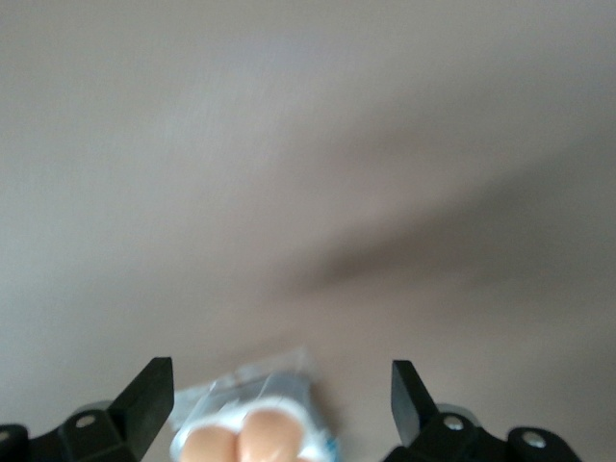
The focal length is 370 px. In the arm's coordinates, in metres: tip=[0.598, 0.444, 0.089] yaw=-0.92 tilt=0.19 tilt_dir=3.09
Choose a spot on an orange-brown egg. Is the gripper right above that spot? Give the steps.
Orange-brown egg: at (270, 437)
Where the gripper would land: (309, 286)
Error right in the image ≈ -0.021 m
Error up in the image ≈ -0.089 m
Image right, in the arm's axes = (cos(yaw), sin(yaw)) = (cos(-0.92), sin(-0.92)) = (0.606, -0.796)
Image up, in the arm's axes = (-sin(yaw), cos(yaw)) = (0.796, 0.606)
Move = error right × image right + error up × image up = -0.021 × (0.606, -0.796) + (-0.089) × (0.796, 0.606) = (-0.084, -0.037) m
Goal = tip + move = (0.598, 0.444) + (-0.084, -0.037) = (0.514, 0.407) m
Length of the move = √((-0.084)² + (-0.037)²) = 0.092 m
Lined up (within 0.02 m)? 0.092 ≥ 0.02, so no
